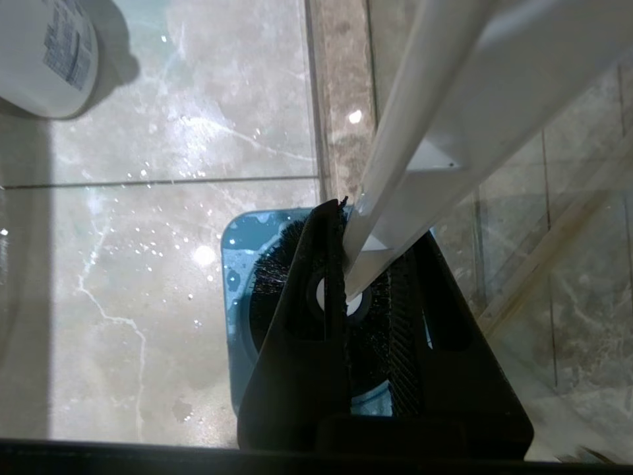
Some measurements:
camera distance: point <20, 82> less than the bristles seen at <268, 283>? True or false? False.
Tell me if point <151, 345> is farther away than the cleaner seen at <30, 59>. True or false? True.
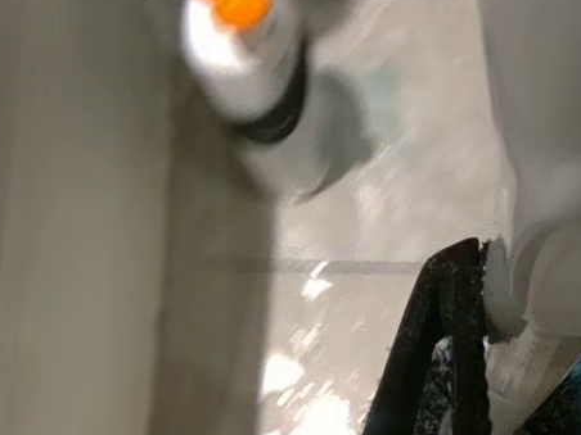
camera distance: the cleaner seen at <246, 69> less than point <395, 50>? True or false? True.
